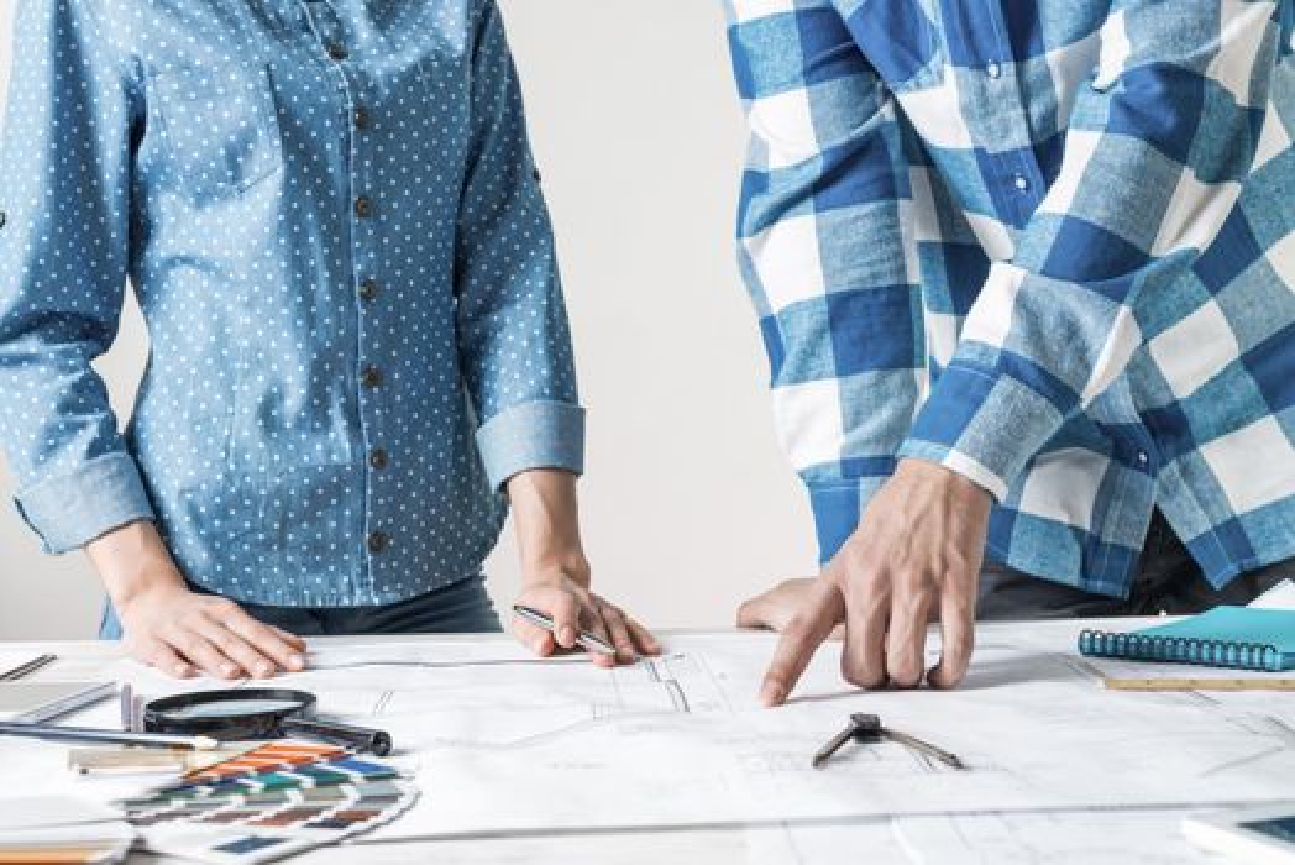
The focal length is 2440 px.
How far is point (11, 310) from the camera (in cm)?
233.0
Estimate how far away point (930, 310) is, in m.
2.455
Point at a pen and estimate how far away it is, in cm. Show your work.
Pixel: (549, 626)
Endpoints: (512, 609), (614, 653)
Apparent span = √((614 - 512)² + (653 - 609)²) = 111 px
True span ≈ 9.6 cm
Distance = focal length × true span / apparent span = 2440 × 9.6 / 111 = 211.0 cm
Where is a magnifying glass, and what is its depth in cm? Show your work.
Pixel: (255, 717)
Endpoints: (144, 708), (389, 735)
Apparent span = √((389 - 144)² + (735 - 708)²) = 246 px
True span ≈ 18.2 cm
Distance = focal length × true span / apparent span = 2440 × 18.2 / 246 = 180.5 cm
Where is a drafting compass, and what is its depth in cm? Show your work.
Pixel: (881, 732)
Endpoints: (834, 737), (965, 764)
Apparent span = √((965 - 834)² + (764 - 737)²) = 134 px
True span ≈ 9.5 cm
Distance = focal length × true span / apparent span = 2440 × 9.5 / 134 = 173.0 cm
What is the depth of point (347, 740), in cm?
175.2
